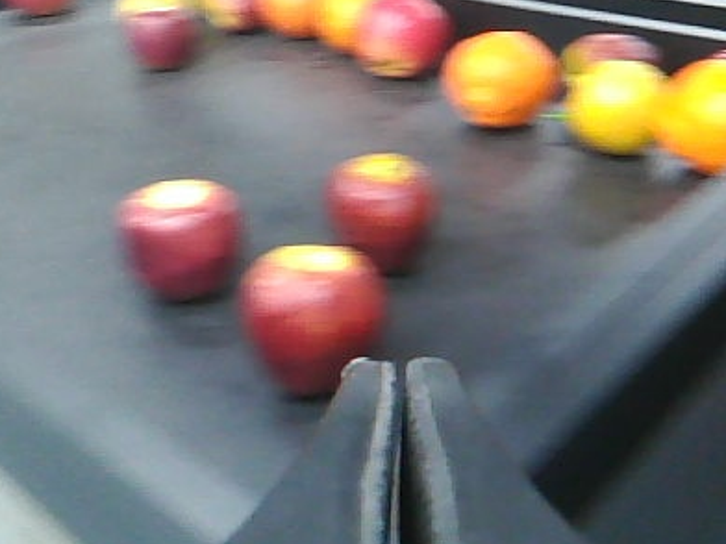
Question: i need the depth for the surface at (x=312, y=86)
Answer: 101.5 cm

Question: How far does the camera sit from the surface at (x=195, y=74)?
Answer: 106.6 cm

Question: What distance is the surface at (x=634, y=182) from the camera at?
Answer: 76.2 cm

